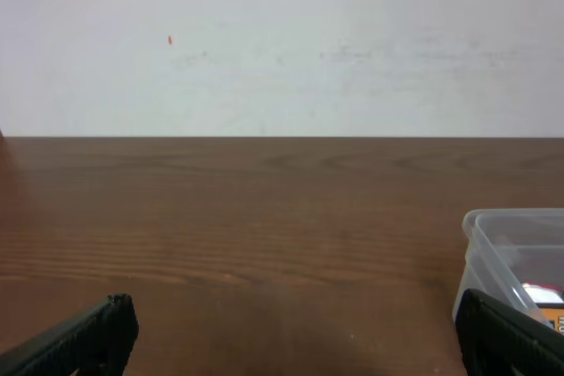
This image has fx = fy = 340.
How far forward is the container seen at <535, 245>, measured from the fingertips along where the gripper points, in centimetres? 14.8 centimetres
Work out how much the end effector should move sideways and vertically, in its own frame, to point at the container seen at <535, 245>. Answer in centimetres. right by 19.5 centimetres, down by 8.5 centimetres
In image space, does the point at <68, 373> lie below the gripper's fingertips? yes
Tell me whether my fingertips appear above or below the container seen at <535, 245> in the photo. below
